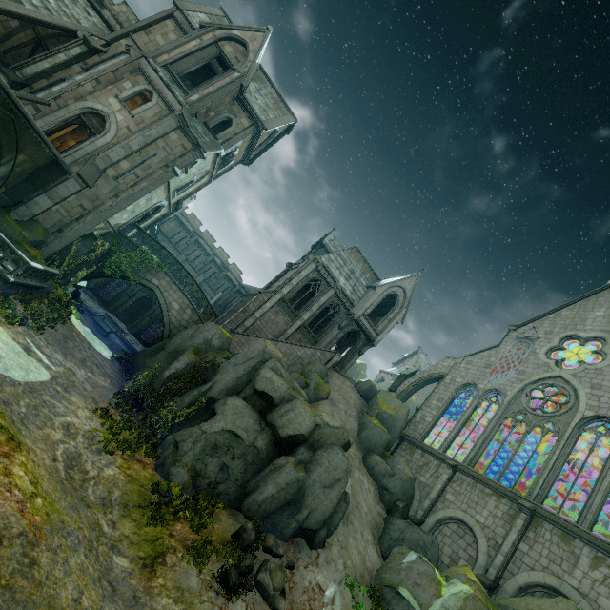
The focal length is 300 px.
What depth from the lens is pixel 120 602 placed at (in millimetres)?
7586

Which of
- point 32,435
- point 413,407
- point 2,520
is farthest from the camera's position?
point 413,407

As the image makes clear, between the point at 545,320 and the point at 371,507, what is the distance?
72.1 ft

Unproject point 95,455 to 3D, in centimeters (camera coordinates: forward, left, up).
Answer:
(1102, 756, -543)

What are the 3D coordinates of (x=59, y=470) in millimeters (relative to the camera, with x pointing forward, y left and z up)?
(9062, 7292, -4914)

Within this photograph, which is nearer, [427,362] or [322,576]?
[322,576]

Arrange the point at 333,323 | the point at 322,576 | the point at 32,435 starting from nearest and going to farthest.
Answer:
the point at 32,435, the point at 322,576, the point at 333,323

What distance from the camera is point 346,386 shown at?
2659 centimetres

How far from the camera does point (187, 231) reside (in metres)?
43.6

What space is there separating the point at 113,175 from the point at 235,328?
46.9 ft

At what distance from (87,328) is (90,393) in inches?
390

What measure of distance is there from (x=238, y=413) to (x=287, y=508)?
15.4ft

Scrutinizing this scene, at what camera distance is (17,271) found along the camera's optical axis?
13.2 meters

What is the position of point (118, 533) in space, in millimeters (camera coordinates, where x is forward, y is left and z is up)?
(9164, 5599, -6859)

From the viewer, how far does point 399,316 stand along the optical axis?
110ft

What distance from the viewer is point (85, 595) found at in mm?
6480

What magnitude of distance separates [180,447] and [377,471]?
43.7 feet

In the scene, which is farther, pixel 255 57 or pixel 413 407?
pixel 413 407

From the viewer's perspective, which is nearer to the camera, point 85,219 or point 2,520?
point 2,520

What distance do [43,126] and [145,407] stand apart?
1677 cm

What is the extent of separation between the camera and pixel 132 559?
28.9 feet

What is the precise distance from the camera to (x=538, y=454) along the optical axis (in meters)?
29.9

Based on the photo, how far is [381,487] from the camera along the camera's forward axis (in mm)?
20188
